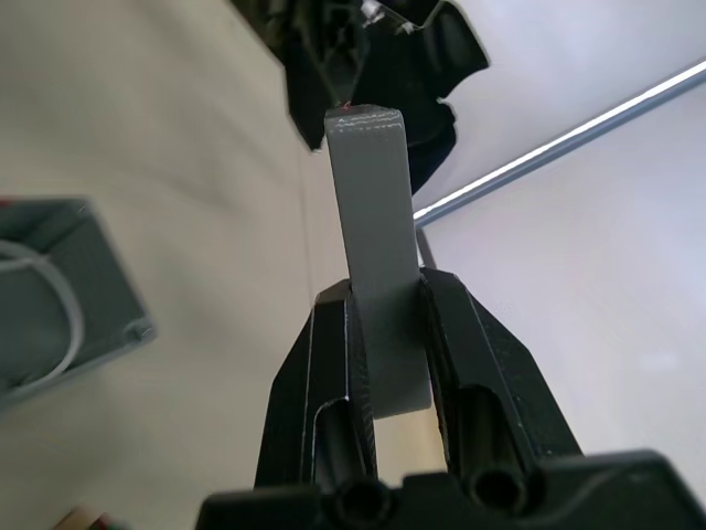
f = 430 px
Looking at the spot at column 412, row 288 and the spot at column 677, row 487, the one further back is the spot at column 412, row 288.
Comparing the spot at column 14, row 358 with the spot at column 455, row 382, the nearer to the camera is the spot at column 455, row 382.
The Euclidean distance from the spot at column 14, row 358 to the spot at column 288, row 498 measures 16 cm.
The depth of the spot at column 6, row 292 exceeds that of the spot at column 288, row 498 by 11 cm.
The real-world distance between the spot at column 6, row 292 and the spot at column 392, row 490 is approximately 18 cm.
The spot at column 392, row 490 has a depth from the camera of 5 cm.
